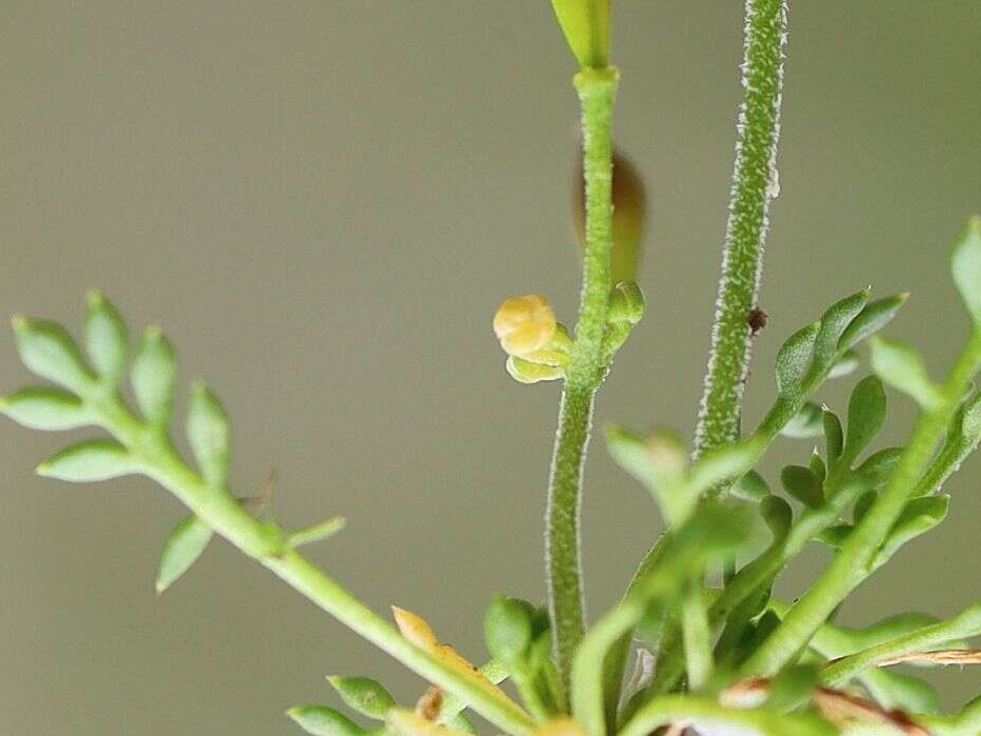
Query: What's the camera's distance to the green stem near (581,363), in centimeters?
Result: Roughly 5.4 cm.
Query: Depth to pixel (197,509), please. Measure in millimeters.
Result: Estimated at 49 mm.
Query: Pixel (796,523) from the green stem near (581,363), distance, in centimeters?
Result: They're about 0.6 cm apart.
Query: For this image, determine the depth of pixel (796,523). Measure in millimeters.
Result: I'd say 53 mm.
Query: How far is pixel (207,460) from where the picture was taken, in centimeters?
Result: 4.9 cm, roughly.
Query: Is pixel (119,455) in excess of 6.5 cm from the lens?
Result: No
